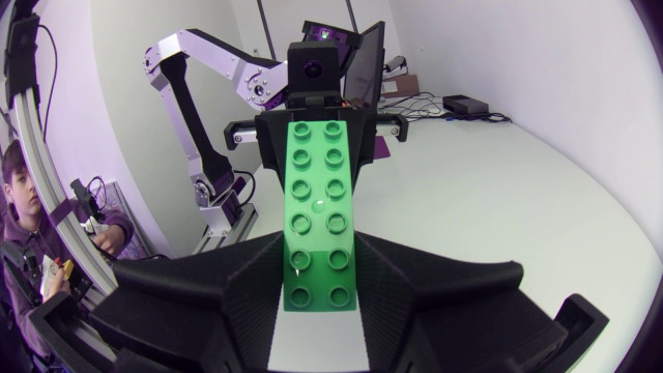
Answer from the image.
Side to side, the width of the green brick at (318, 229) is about 30 millimetres.
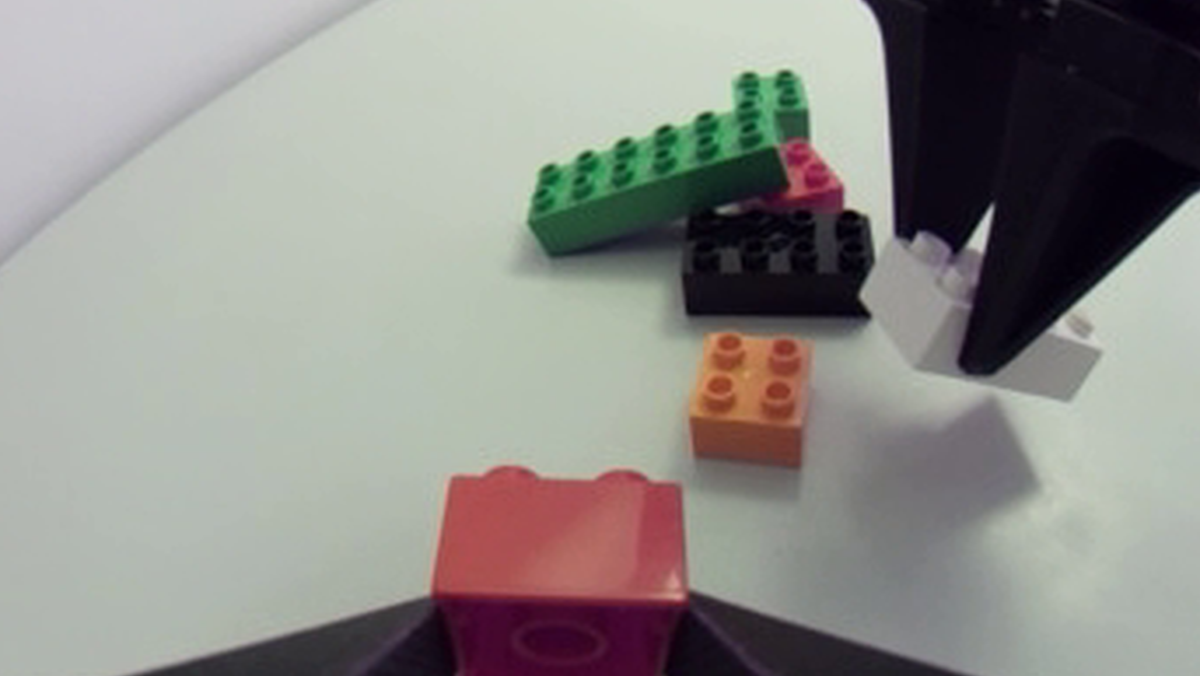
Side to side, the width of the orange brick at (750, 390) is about 30 millimetres.
